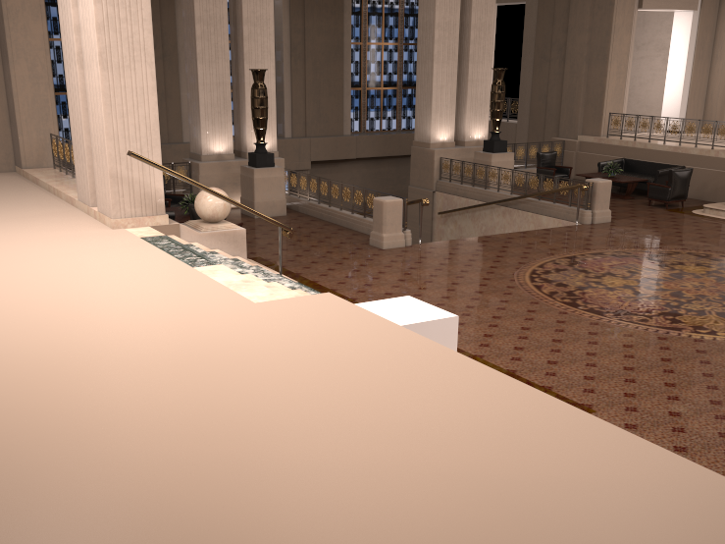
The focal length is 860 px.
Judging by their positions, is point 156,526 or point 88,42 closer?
point 156,526

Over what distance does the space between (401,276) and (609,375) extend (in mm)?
4589

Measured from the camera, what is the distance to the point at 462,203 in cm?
2031

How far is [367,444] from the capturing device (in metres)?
4.90

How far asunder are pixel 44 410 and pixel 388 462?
7.35ft

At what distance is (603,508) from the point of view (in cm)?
420

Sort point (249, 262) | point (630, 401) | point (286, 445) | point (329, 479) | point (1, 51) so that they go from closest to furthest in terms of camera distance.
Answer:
point (329, 479) < point (286, 445) < point (630, 401) < point (249, 262) < point (1, 51)

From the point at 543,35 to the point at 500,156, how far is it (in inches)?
232

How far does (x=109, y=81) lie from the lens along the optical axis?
10760 mm

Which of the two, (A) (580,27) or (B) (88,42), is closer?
(B) (88,42)

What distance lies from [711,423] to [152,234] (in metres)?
6.79

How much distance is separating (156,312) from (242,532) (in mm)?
3843

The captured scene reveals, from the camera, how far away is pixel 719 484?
4.46 metres

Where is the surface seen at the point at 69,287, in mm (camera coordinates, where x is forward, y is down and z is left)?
(8278, 148, 2807)

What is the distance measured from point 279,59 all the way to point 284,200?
9.99m

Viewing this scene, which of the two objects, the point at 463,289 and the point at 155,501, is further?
the point at 463,289

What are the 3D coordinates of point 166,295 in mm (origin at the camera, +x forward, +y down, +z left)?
(8035, 217, 1822)

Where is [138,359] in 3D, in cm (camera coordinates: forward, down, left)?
(628, 64, 164)

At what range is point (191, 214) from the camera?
541 inches

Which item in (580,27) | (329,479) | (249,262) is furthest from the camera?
(580,27)

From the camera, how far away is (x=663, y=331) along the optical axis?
1038cm

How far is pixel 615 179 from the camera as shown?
2017cm

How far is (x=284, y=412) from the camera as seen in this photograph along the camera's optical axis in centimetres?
534
